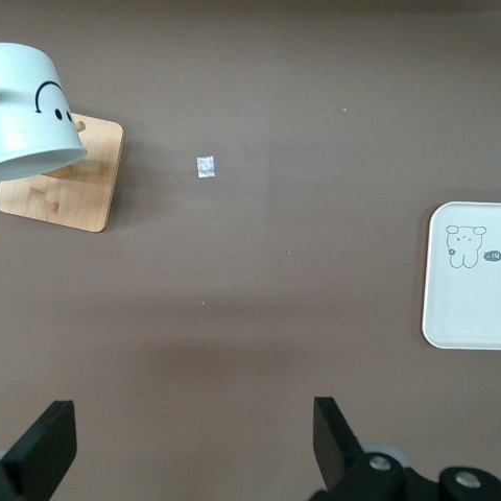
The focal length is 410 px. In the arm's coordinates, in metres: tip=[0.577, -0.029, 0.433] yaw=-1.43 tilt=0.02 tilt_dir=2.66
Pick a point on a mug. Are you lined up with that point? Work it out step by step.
Mug: pixel (14, 119)
Where the gripper would land: (219, 266)
Offset right in the image ≈ -0.146 m
Offset up in the image ≈ 0.151 m
Image right, in the arm's axes = (cos(yaw), sin(yaw)) = (cos(-1.43), sin(-1.43)) = (0.140, -0.990)
Image up, in the arm's axes = (-sin(yaw), cos(yaw)) = (0.990, 0.140)
Move = offset right × image right + offset up × image up = -0.146 × (0.140, -0.990) + 0.151 × (0.990, 0.140) = (0.129, 0.166) m
Target = tip + move = (0.577, -0.029) + (0.129, 0.166) = (0.706, 0.137) m
Distance to move = √(0.129² + 0.166²) = 0.210 m
Lined up (within 0.02 m)? 0.210 ≥ 0.02, so no
